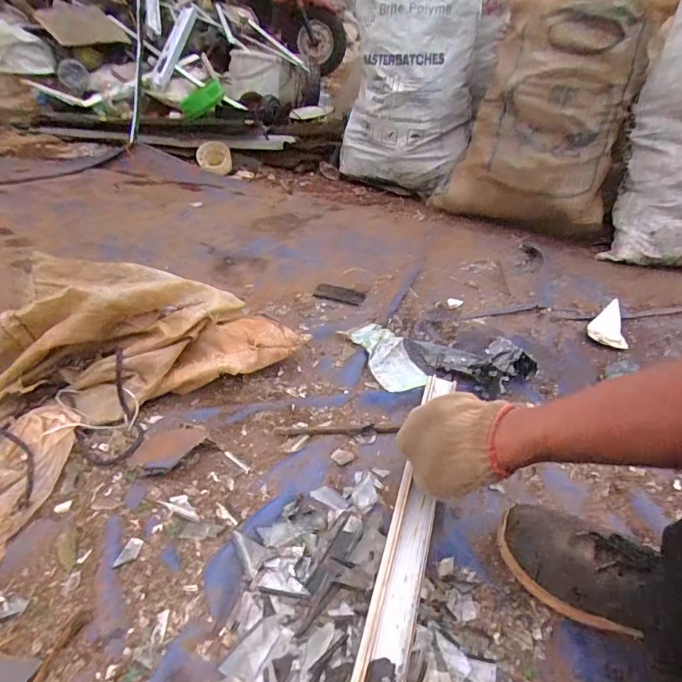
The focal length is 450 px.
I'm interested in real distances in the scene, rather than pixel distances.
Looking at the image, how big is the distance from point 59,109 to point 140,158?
0.460m

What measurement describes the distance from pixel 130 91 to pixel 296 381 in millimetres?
1328

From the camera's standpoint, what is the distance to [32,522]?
1.485 feet

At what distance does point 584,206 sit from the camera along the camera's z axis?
45.93 inches

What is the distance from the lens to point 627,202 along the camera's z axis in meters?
1.139

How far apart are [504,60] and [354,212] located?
1.734 feet

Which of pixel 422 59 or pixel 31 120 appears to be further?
pixel 31 120

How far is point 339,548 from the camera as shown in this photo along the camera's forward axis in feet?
1.457

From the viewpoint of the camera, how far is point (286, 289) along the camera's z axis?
33.95 inches

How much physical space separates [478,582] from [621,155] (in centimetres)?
117.6

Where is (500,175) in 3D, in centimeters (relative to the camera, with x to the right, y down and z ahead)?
(41.2, -42.7, 114.8)

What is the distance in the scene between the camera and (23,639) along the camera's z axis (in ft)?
1.245

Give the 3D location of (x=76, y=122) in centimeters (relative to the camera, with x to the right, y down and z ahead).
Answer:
(-87.7, -72.3, 148.0)

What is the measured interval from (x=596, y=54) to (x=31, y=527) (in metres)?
1.334

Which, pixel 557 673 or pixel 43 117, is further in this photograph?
pixel 43 117

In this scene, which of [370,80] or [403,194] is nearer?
[370,80]

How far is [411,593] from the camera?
406 mm

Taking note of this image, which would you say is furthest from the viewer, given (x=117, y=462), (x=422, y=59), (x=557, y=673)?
(x=422, y=59)

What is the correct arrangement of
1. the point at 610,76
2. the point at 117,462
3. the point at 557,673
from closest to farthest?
the point at 557,673
the point at 117,462
the point at 610,76

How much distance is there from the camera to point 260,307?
2.650 feet

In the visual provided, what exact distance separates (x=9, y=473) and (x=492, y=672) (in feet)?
1.696

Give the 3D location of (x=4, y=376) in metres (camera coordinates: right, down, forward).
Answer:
(-0.400, 0.043, 0.530)

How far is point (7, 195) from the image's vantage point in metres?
1.048
